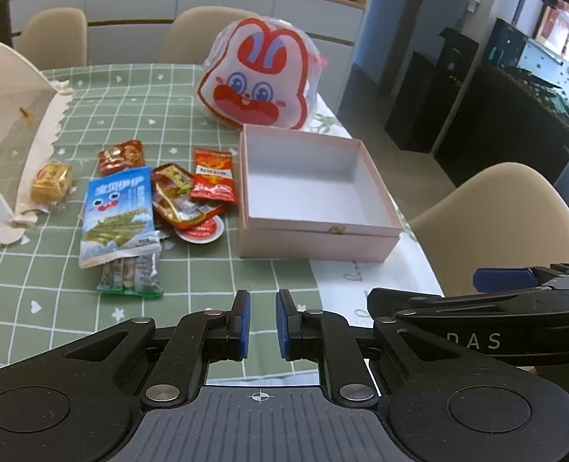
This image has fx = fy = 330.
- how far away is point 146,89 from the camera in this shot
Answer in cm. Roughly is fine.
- About 63 centimeters
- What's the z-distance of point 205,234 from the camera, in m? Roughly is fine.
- About 0.39 meters
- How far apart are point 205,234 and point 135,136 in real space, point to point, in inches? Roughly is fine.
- About 11 inches
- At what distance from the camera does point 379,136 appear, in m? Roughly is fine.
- About 2.41 meters
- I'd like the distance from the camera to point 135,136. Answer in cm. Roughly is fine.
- About 52 centimeters
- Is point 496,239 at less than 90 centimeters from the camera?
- Yes
